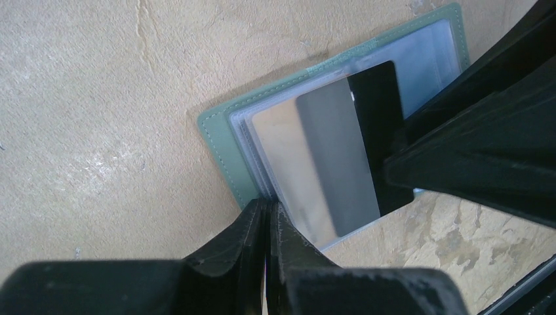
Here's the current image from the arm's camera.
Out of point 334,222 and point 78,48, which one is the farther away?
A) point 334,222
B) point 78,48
A) point 334,222
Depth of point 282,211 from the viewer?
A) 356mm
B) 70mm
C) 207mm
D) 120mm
D) 120mm
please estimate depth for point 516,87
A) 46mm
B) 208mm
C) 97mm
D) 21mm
C) 97mm
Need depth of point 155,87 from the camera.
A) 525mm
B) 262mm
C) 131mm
C) 131mm
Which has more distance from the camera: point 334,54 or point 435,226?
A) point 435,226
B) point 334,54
A) point 435,226
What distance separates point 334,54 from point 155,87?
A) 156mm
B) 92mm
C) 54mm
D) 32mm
B) 92mm
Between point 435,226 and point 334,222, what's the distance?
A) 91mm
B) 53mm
A) 91mm
